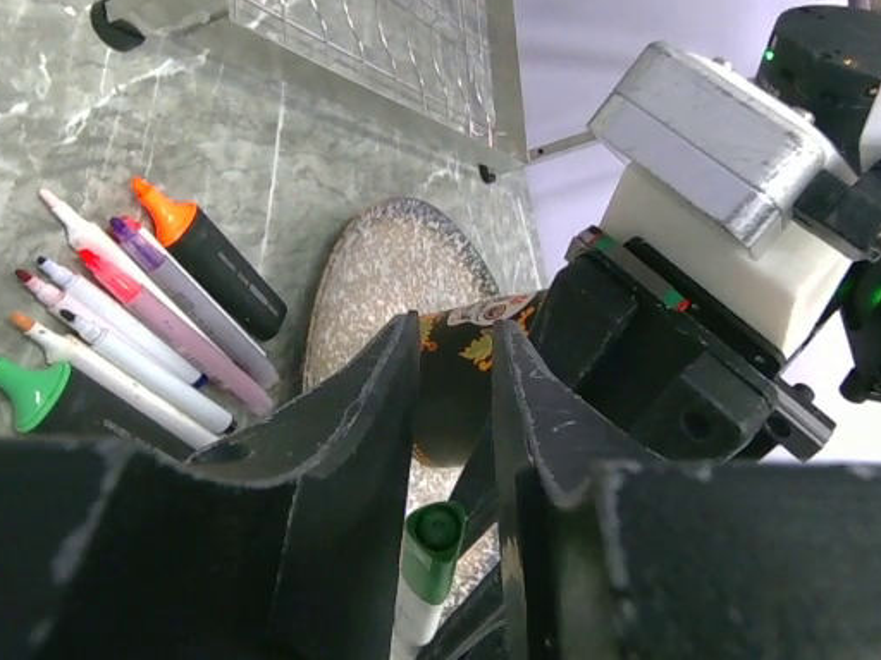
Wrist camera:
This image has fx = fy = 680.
Approach-axis distance from fingertips to the green cap at x=31, y=389, please. (Unit: centimetres)
=> 2.3 centimeters.
Sideways distance, fingertips to the green cap at x=31, y=389? (Unit: centimetres)
=> Left 14.6 centimeters.
